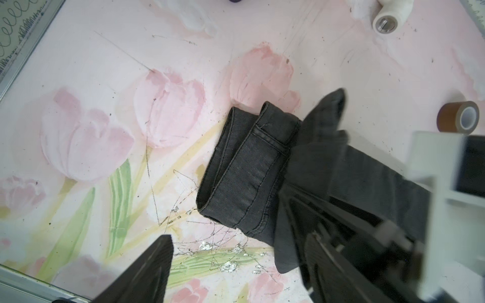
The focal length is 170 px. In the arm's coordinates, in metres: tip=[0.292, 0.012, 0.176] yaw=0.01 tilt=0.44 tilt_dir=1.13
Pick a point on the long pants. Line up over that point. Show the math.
Long pants: at (244, 178)
Spot straight below the gripper: (220, 181)
Error right in the picture ≈ 0.035 m
Error up in the picture ≈ 0.000 m
Picture right, in the arm's axes = (cos(yaw), sin(yaw)) = (cos(0.01), sin(0.01)) = (1.000, 0.010)
Picture up, in the arm's axes = (-sin(yaw), cos(yaw)) = (-0.010, 1.000)
Move = error right * picture right + error up * picture up = 0.035 * (1.000, 0.010) + 0.000 * (-0.010, 1.000) = (0.035, 0.000) m
Target = tip + move = (0.292, 0.012) + (0.035, 0.000) = (0.327, 0.012) m
Distance to move = sqrt(0.035^2 + 0.000^2) = 0.035 m
Lined up before the move (within 0.02 m)? 0.035 >= 0.02, so no
